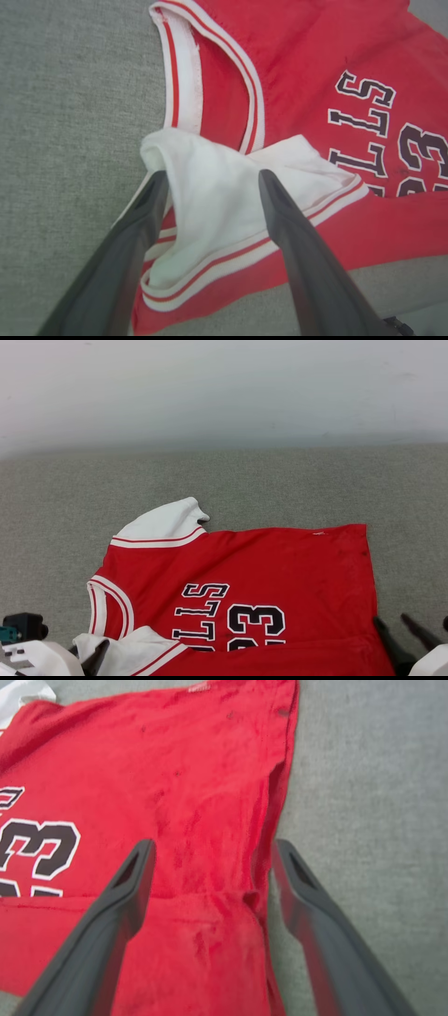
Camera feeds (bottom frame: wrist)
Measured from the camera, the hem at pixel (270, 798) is 0.175 m away.
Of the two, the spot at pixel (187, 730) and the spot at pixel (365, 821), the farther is the spot at pixel (187, 730).
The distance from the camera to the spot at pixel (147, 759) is 0.220 m.
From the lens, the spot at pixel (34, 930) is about 0.182 m away.
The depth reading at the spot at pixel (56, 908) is 0.186 m.
